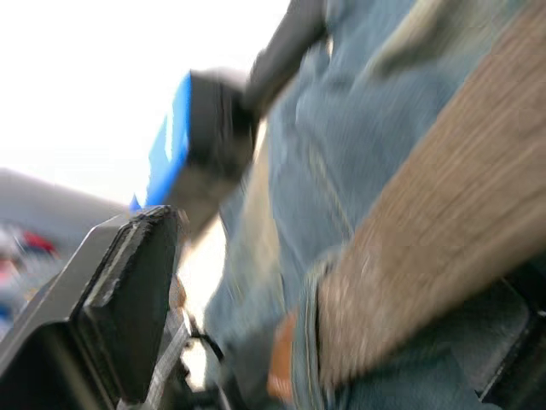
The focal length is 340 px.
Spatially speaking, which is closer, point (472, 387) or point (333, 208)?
point (472, 387)

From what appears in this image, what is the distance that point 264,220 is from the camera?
0.31m

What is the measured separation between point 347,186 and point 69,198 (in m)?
0.88

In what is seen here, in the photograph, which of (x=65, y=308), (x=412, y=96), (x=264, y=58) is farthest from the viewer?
(x=264, y=58)

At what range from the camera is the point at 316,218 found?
177mm

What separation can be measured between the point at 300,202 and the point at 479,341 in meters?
0.13

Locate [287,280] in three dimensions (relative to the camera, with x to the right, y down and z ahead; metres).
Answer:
(0.010, 0.049, 0.210)

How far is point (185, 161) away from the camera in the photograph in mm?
427

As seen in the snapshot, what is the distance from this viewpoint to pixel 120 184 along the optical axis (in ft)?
2.67

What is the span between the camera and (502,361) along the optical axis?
0.219 ft

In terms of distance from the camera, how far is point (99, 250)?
0.07 meters

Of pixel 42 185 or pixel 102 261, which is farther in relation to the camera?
pixel 42 185

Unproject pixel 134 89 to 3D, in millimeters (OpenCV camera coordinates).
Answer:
(-236, -194, 571)

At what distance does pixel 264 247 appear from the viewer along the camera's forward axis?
290 mm

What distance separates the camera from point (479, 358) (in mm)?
70

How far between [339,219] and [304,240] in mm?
37

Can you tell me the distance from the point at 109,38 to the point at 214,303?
0.43 m

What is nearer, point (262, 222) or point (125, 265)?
point (125, 265)

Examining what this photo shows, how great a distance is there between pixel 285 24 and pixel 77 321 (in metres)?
0.39

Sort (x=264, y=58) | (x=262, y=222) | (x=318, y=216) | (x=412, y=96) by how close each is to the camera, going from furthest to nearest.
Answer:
1. (x=264, y=58)
2. (x=262, y=222)
3. (x=318, y=216)
4. (x=412, y=96)

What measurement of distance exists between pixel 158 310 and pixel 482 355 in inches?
2.85

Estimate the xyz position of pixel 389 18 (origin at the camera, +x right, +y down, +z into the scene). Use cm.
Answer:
(7.1, -11.1, 19.9)

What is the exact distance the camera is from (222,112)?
470 mm
